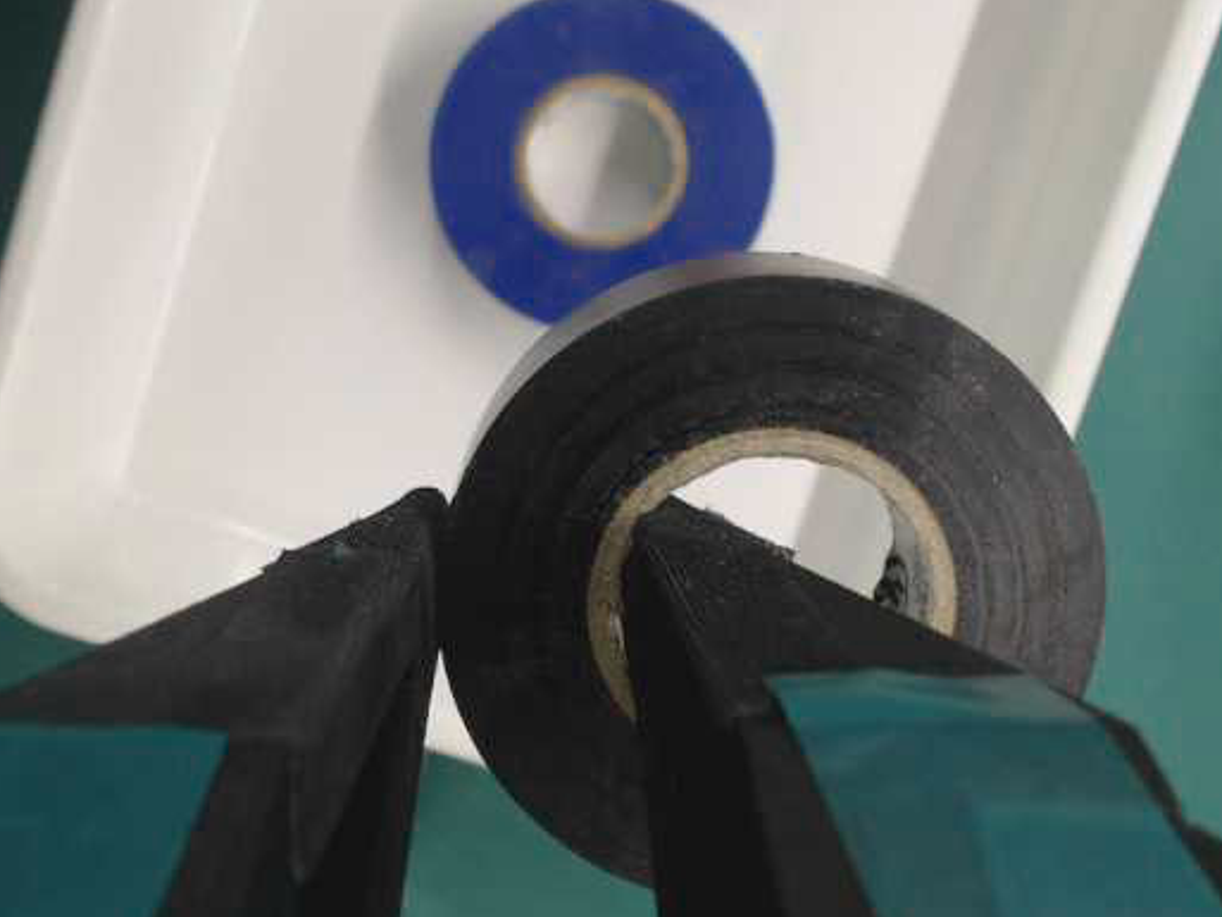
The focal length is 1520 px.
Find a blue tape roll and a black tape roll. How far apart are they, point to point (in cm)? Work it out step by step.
Blue tape roll: at (641, 36), depth ≈ 32.3 cm
Black tape roll: at (701, 367), depth ≈ 14.2 cm
Gap in the image plane ≈ 8.4 cm
Depth gap = 32.3 - 14.2 = 18.1 cm
Distance = √(gap in the image plane² + depth gap²) = √(8.4² + 18.1²) = 20.0 cm
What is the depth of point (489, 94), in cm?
32.6
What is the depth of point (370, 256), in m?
0.35
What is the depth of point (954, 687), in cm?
9.9
